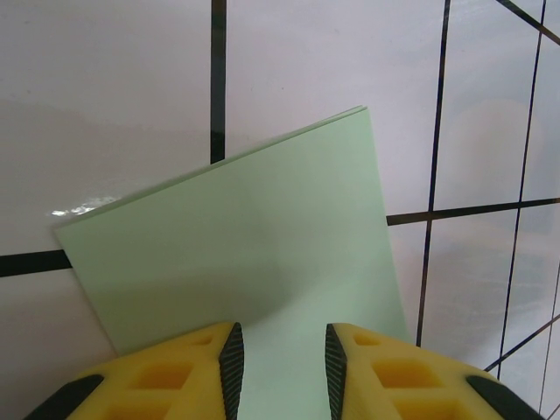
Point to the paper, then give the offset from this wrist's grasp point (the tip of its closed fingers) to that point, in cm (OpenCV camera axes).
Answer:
(255, 254), offset (-0.8, -2.3, 0.2)

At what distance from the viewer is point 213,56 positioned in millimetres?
82

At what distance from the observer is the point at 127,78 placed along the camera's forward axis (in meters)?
0.071

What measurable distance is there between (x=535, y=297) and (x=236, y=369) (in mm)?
251

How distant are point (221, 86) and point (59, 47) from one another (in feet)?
0.111

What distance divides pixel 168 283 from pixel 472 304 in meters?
0.168

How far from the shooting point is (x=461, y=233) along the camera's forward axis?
0.166m

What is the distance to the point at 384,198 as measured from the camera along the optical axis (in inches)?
5.00

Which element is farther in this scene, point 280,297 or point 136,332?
point 280,297

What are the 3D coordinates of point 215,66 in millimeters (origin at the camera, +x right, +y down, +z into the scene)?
(-15, -35, 82)

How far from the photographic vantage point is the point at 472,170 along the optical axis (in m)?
0.166

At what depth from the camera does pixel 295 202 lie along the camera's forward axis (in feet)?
0.335

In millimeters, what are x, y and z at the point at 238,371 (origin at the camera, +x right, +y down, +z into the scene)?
(-11, 44, 94)

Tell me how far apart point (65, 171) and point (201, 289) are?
1.61 inches

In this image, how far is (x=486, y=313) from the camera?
0.197m

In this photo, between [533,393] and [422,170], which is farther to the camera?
[533,393]

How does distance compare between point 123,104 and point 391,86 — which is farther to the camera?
point 391,86

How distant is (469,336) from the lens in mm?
187
